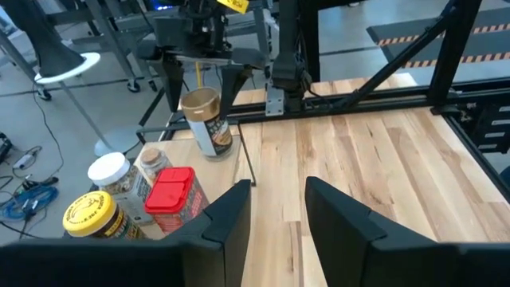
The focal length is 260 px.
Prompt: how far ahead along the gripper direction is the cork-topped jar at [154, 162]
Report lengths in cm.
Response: 25.3 cm

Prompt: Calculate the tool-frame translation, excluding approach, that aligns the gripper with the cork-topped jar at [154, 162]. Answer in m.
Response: left 0.162 m, down 0.097 m

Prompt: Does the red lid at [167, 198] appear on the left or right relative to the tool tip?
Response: left

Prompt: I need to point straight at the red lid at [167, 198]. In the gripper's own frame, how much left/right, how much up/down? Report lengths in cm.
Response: left 11.1 cm, down 9.9 cm

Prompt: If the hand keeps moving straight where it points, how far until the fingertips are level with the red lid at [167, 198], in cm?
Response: 15.5 cm

